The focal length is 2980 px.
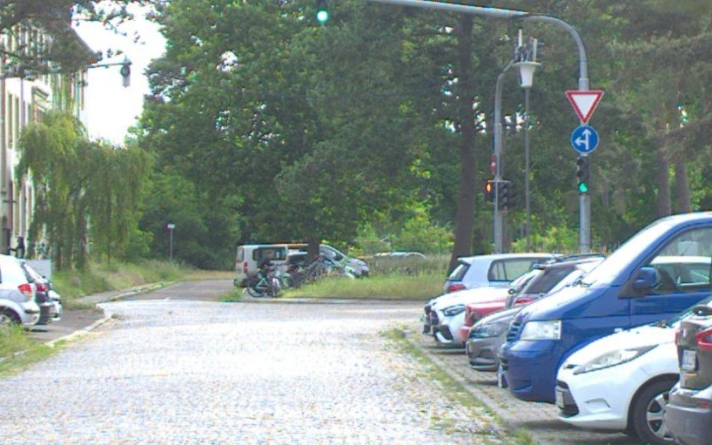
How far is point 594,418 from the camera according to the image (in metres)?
24.3

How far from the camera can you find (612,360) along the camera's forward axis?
2424 centimetres

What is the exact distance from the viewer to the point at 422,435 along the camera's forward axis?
25419 mm

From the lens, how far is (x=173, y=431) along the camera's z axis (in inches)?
971

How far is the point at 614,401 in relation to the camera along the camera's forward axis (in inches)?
949
